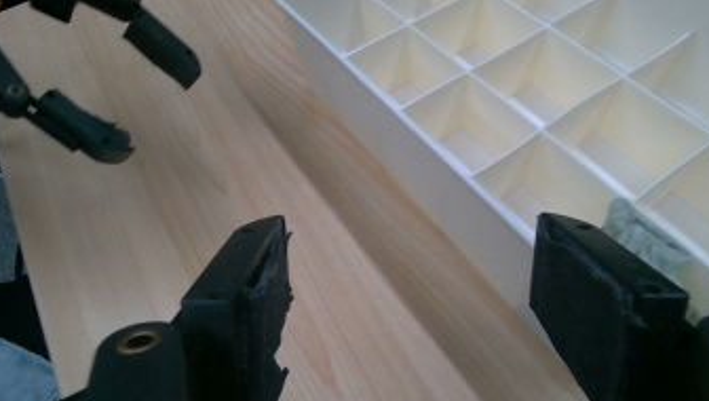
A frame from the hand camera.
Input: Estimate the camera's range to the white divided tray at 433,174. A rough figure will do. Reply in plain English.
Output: The camera is separated from the white divided tray at 433,174 by 22 cm.
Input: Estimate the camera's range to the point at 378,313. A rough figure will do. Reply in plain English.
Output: The camera is separated from the point at 378,313 by 24 cm.
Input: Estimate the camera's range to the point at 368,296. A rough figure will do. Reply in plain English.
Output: The camera is separated from the point at 368,296 by 25 cm.
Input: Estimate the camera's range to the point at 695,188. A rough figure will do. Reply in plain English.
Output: The camera is separated from the point at 695,188 by 24 cm.
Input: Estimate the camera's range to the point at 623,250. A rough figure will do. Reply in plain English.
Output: The camera is separated from the point at 623,250 by 8 cm.
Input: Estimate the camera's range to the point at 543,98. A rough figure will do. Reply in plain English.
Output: The camera is separated from the point at 543,98 by 31 cm.
